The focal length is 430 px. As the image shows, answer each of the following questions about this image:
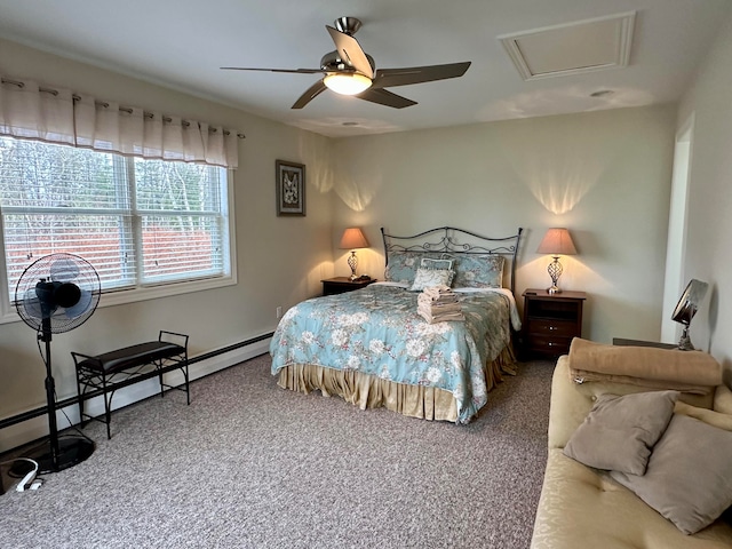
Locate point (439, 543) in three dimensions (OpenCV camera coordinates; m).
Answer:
(0.32, 1.17, 1.87)

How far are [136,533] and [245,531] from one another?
492mm

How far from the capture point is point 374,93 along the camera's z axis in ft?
8.98

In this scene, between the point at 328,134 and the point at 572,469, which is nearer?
the point at 572,469

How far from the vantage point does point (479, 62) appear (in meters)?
3.01

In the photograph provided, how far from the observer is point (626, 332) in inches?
172

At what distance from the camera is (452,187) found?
5.04 metres

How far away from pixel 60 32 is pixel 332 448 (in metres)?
3.00

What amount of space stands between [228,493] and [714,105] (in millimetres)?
3484

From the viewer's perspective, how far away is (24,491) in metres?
2.26

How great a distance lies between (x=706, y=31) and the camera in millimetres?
2486

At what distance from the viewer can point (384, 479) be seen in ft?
7.68

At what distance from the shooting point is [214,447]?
2.68 m

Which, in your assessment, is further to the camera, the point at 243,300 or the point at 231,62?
the point at 243,300

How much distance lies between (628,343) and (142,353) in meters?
3.19

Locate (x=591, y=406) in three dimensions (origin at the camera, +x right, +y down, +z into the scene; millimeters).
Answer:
(989, 578, 1883)

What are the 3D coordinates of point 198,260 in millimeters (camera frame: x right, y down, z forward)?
(-1556, -133, 3994)

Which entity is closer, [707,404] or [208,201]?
[707,404]

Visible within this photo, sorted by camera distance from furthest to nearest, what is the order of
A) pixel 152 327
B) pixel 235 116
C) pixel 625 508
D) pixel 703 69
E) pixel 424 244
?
1. pixel 424 244
2. pixel 235 116
3. pixel 152 327
4. pixel 703 69
5. pixel 625 508

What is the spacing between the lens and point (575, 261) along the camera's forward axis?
177 inches

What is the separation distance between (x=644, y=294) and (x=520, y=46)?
2.86 metres

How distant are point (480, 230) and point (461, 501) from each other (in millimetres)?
3340

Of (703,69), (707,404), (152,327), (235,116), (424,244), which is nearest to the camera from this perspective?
(707,404)
